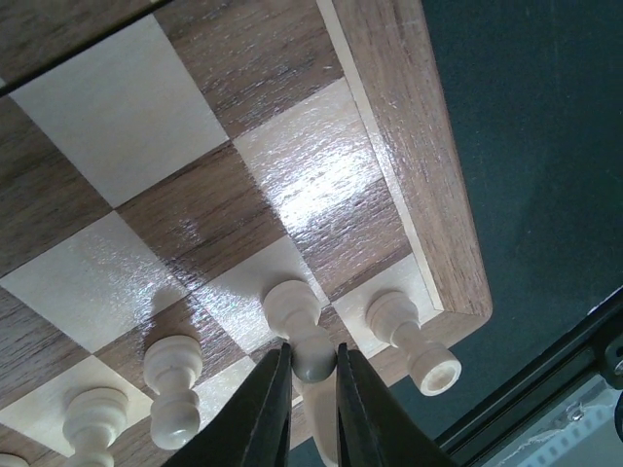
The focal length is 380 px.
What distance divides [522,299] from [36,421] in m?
0.205

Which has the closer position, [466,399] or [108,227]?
[108,227]

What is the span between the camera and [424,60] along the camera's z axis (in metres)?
0.094

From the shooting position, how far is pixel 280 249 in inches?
4.13

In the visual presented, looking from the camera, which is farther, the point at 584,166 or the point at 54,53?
the point at 584,166

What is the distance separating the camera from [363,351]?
0.442 ft

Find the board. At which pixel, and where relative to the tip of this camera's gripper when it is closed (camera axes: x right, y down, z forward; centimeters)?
[419,165], offset (2.9, -5.3, 1.1)

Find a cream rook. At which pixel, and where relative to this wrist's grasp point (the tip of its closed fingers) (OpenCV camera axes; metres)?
[414,341], offset (0.029, -0.002, 0.015)

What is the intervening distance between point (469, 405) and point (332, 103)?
0.679 ft

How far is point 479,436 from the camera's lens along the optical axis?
0.793 feet

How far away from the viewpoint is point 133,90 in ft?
0.250

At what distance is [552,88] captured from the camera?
14.1cm

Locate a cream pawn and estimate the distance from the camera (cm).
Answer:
[297,316], 10.0 cm

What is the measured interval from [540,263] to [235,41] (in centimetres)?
17.5

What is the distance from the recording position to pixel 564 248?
7.36 inches

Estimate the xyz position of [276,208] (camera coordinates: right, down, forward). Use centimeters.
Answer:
(-0.9, -0.7, 9.9)

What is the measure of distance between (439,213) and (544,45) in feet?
0.244

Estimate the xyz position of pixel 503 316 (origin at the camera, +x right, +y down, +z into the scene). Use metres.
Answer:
(0.098, 0.042, 0.196)

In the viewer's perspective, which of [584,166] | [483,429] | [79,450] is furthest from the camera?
[483,429]

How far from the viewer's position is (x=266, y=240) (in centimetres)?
10.2
